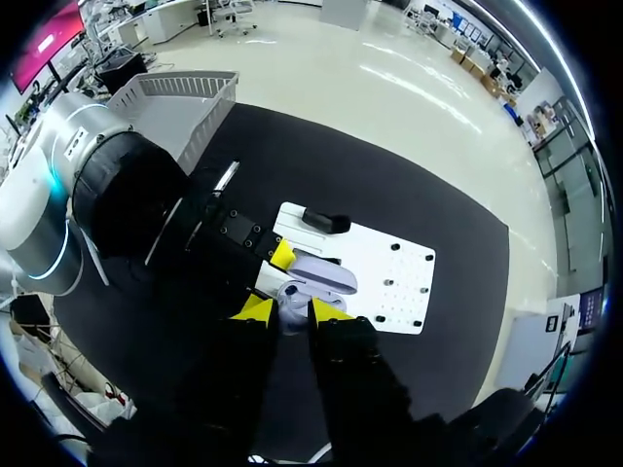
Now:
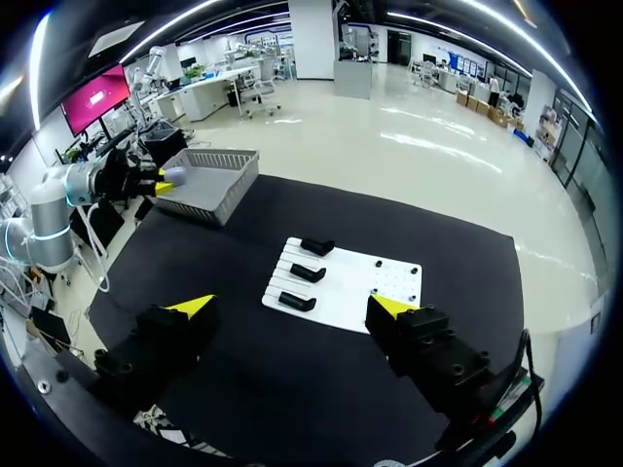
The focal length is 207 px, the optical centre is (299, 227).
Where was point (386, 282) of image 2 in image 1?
[401, 270]
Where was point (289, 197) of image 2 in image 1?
[280, 139]
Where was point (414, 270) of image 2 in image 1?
[429, 257]
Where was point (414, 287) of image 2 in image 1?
[426, 277]
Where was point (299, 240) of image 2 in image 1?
[300, 209]
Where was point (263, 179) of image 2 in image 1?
[241, 109]
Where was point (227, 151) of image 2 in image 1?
[193, 73]
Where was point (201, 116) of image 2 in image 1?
[166, 37]
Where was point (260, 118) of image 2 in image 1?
[232, 37]
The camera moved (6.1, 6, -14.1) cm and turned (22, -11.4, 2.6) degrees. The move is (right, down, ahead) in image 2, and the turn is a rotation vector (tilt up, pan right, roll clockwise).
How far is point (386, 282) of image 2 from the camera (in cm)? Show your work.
In image 1: (401, 270)
Lens distortion: too large to triangulate
Depth ≈ 36.5 cm
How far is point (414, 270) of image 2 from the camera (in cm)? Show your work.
In image 1: (429, 257)
Lens distortion: too large to triangulate
Depth ≈ 36.5 cm
